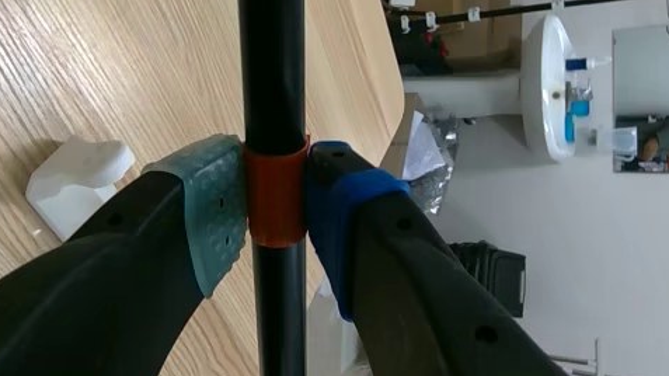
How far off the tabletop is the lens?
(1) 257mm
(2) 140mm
1
